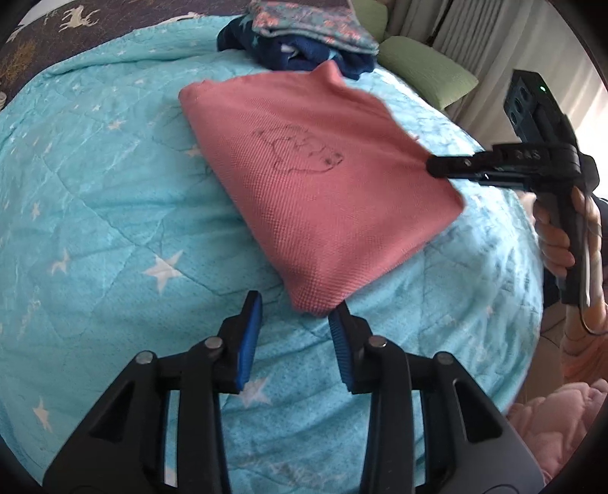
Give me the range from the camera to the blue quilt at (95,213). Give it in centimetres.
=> 13.5 centimeters
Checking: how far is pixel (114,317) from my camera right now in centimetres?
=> 10.4 centimeters
